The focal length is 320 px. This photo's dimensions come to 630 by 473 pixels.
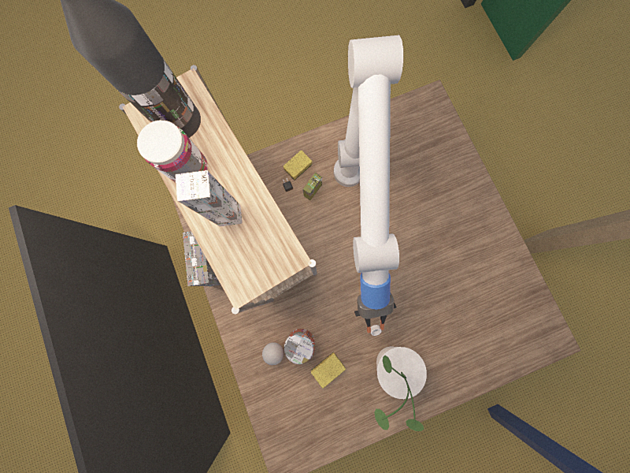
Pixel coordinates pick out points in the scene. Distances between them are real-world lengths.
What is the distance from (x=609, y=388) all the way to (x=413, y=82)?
198.0 centimetres

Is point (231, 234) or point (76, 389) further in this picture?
point (76, 389)

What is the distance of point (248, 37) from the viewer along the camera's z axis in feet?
6.55

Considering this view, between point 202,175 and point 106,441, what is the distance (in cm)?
89.5

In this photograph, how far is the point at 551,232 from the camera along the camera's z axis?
1.59 m

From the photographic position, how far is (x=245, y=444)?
1632mm

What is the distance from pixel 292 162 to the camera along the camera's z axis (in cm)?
109.2

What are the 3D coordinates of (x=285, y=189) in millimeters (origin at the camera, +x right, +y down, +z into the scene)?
(-101, -160, 1088)

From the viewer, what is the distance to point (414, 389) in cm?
88.7

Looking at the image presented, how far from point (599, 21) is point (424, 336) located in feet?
7.83

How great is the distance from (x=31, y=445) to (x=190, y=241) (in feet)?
5.63

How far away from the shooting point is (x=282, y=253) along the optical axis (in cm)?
60.5

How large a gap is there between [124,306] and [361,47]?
3.881ft

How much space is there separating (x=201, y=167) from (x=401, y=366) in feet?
2.42

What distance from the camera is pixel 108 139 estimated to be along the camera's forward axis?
6.235 ft

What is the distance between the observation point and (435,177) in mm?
1111

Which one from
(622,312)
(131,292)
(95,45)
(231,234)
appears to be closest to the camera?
(95,45)

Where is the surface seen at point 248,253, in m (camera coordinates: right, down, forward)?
(-0.127, 0.032, 0.606)

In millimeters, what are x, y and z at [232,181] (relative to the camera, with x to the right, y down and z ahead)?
(-162, -108, 629)

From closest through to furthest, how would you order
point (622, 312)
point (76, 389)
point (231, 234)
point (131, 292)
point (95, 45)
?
1. point (95, 45)
2. point (231, 234)
3. point (76, 389)
4. point (131, 292)
5. point (622, 312)

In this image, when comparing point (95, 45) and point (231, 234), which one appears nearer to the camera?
point (95, 45)

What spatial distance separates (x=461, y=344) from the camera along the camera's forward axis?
3.358 ft
